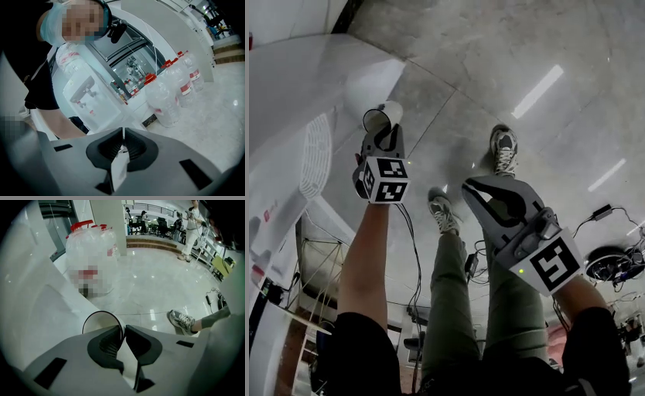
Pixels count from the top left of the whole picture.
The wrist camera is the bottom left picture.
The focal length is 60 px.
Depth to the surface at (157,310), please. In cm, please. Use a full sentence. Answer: From the lens, the surface at (157,310) is about 37.3 cm away.
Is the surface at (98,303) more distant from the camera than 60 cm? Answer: No.
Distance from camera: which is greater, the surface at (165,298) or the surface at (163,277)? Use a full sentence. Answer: Of the surface at (165,298) and the surface at (163,277), the camera is farther from the surface at (163,277).
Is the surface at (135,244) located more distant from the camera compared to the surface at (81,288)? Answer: Yes.
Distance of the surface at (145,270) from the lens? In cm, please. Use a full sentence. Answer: The camera's distance to the surface at (145,270) comes out to 64.5 cm.
